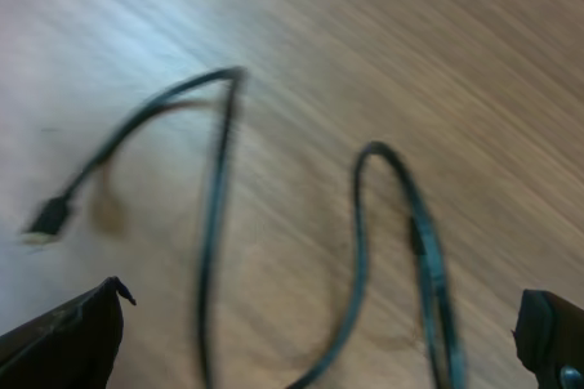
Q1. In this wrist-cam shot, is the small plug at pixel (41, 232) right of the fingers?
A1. No.

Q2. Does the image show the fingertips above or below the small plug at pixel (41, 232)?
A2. Below.

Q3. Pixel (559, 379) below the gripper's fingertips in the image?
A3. Yes.

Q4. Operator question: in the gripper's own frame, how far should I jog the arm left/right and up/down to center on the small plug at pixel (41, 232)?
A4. 15.3 centimetres left / 5.8 centimetres down.

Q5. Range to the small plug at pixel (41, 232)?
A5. 22.2 centimetres.

